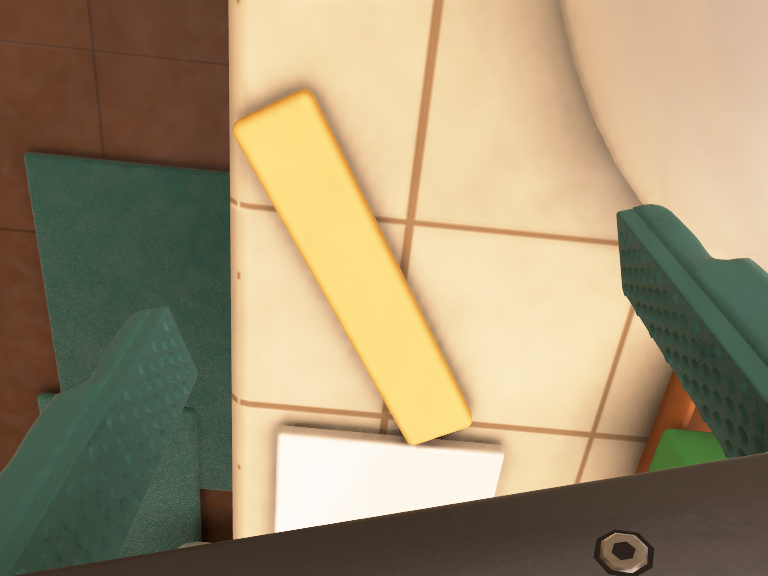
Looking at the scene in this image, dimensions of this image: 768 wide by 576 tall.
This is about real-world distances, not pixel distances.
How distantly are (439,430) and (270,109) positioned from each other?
0.192m

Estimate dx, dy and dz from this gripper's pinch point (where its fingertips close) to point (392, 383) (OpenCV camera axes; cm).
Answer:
(0.3, 4.8, 20.2)

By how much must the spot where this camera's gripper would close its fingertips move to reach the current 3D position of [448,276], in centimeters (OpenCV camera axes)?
(3.1, -0.8, 18.7)

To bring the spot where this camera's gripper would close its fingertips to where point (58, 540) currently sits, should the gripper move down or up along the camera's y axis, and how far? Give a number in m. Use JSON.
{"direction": "down", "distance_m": 0.036}

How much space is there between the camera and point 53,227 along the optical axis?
4.217 feet

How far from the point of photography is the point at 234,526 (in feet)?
1.421

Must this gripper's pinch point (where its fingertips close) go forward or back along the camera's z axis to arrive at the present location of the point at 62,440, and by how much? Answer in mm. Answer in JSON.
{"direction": "back", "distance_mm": 39}

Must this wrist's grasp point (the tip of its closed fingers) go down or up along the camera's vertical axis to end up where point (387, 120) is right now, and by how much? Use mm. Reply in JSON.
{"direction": "up", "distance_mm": 78}

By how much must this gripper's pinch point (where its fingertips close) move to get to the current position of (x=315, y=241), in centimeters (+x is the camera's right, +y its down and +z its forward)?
(-3.4, -2.4, 16.3)

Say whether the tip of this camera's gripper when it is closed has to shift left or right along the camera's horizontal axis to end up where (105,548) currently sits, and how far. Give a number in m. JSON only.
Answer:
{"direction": "left", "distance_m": 0.048}

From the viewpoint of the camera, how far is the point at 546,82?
0.963 feet

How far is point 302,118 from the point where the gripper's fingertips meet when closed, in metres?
0.160

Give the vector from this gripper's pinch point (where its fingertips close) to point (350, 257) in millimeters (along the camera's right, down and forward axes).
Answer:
(-18, -17, 167)

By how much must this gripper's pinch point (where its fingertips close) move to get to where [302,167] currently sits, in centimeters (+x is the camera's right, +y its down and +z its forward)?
(-3.8, -5.6, 14.6)

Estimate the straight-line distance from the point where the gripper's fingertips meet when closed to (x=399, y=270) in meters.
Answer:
0.176

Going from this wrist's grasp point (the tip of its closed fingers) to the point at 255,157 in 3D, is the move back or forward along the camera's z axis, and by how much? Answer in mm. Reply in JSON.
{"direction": "forward", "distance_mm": 145}

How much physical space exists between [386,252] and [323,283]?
0.035 meters

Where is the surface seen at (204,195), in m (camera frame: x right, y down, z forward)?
(-0.335, -0.173, 1.250)

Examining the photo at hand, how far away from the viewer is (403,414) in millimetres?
364

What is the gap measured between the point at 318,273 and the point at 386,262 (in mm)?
33
